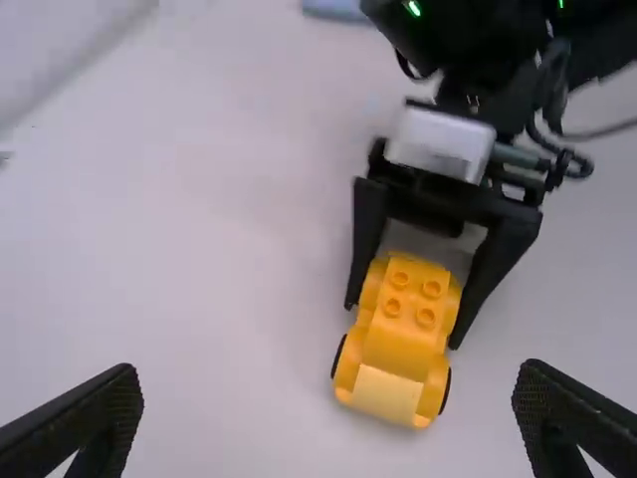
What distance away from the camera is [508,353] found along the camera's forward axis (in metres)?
0.25

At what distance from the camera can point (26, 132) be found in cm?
40.6

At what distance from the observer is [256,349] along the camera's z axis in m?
0.26

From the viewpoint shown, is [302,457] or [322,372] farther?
[322,372]

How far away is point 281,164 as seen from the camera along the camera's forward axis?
0.36 metres

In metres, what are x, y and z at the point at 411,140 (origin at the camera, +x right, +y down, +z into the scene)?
(0.038, -0.046, 0.177)

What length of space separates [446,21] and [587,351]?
222mm

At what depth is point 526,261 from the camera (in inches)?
11.39

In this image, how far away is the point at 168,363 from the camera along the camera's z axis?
0.832 feet

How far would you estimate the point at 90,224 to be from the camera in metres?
0.33

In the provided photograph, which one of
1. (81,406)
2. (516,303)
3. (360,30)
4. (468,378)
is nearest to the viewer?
(81,406)

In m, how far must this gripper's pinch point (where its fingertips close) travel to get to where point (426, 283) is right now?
0.13

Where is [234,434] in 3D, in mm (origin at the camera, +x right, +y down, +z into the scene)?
(-55, 113, 228)

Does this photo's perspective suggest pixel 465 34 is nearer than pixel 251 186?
Yes

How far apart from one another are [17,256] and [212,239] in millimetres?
158

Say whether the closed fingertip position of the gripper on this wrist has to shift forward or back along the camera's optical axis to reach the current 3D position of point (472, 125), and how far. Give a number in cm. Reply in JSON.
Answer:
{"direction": "forward", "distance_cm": 7.1}

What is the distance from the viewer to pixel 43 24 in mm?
396

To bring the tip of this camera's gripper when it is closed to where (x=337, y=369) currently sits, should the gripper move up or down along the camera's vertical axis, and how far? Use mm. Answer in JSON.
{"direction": "down", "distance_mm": 36}

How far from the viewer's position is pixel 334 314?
0.27 metres

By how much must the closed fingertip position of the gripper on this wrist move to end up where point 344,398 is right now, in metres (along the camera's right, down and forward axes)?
(0.009, 0.053, 0.122)

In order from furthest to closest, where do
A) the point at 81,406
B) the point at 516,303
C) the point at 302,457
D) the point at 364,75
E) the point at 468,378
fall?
1. the point at 364,75
2. the point at 516,303
3. the point at 468,378
4. the point at 302,457
5. the point at 81,406

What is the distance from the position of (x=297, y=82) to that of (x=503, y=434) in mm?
383

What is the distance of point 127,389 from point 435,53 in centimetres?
23.4

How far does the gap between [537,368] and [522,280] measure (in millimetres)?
216

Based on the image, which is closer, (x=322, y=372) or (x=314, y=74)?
(x=322, y=372)

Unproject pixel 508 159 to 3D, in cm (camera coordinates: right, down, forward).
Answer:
(8.5, -3.9, 18.1)

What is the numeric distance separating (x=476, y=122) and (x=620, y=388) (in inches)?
7.63
